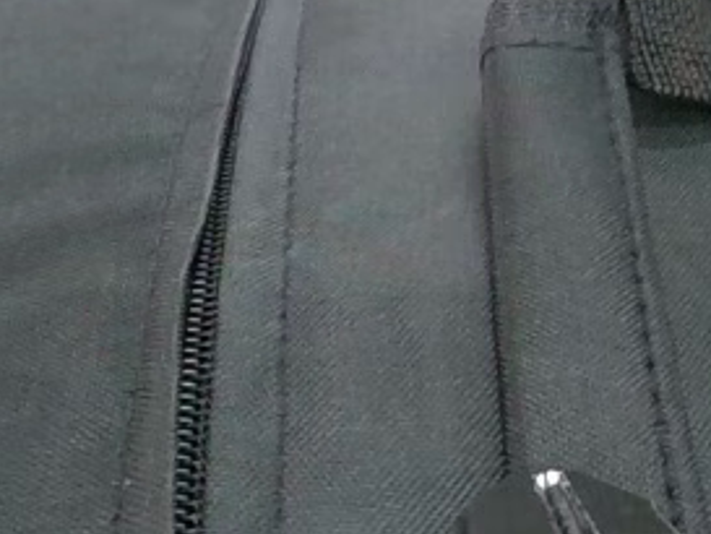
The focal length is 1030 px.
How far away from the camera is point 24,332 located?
13.8 centimetres

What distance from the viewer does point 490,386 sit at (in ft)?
0.375

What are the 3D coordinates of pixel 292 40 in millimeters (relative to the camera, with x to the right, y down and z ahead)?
(-11, -40, 191)

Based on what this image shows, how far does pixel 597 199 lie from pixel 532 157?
0.011 meters

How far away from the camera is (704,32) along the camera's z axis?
0.157 m

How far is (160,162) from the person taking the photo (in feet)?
0.533

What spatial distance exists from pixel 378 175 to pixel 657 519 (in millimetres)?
79

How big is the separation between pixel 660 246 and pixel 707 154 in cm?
2.2

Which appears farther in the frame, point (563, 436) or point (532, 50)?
point (532, 50)

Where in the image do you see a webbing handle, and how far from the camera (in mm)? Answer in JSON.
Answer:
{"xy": [681, 40], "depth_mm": 154}

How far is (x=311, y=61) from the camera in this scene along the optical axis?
18.5 cm

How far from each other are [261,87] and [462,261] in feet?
0.196

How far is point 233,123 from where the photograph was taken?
0.545 ft

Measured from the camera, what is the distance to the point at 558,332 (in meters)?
0.114

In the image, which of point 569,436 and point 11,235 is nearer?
point 569,436

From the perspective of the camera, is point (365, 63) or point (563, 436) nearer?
point (563, 436)

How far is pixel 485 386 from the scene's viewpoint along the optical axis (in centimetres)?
11.4

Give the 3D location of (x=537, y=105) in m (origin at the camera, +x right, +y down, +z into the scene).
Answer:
(0.025, -0.022, 0.144)
